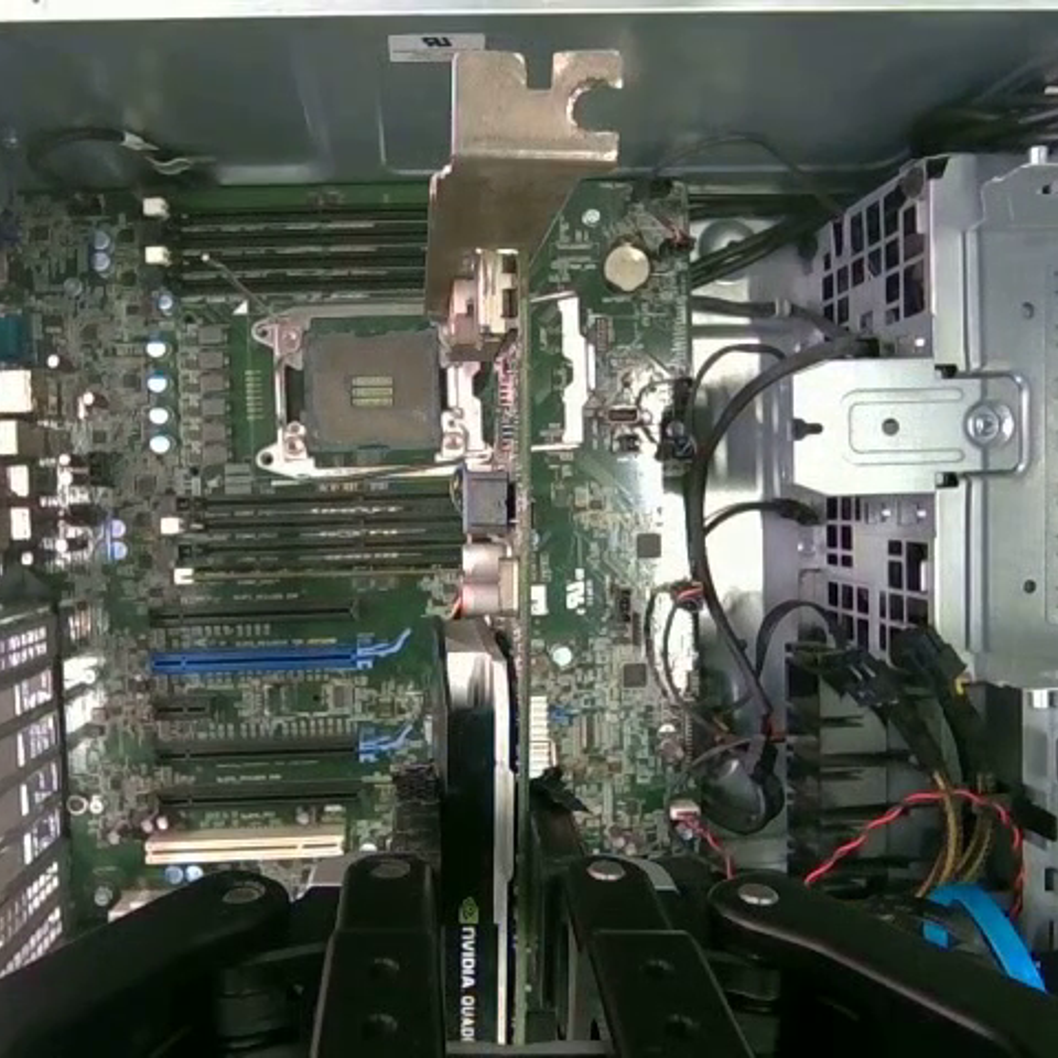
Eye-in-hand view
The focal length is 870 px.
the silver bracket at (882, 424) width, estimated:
4.7 cm
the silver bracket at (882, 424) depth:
31.2 cm
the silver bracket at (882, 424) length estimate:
8.6 cm
